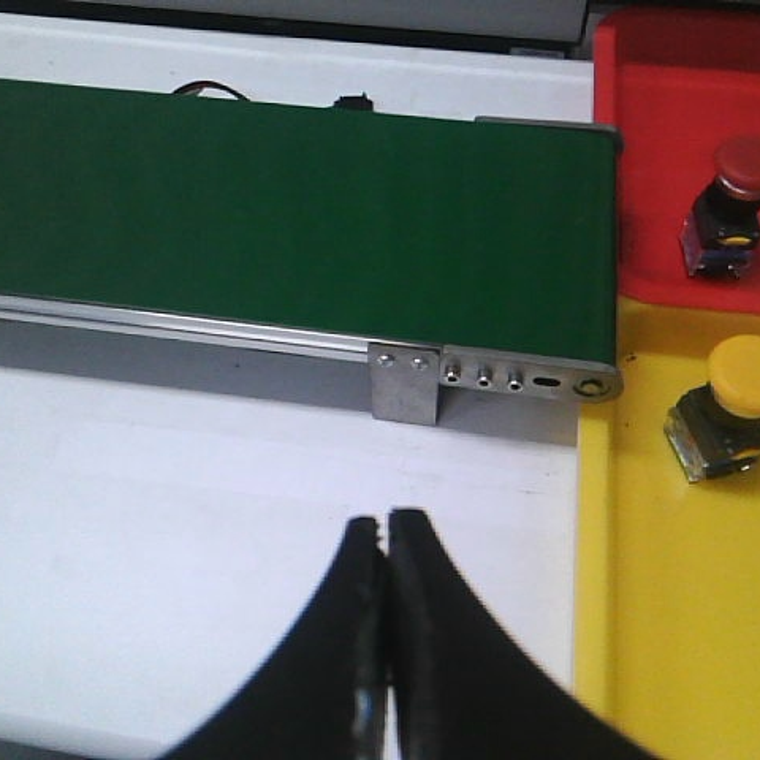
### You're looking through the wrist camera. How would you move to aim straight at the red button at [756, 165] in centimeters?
17.9cm right; 2.6cm up

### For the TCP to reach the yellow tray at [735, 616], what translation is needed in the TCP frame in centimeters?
15.1cm right; 15.4cm down; 18.6cm forward

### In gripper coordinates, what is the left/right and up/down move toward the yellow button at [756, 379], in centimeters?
14.9cm right; 4.8cm down

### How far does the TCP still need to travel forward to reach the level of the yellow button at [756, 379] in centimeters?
20.1cm

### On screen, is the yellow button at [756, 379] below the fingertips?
no

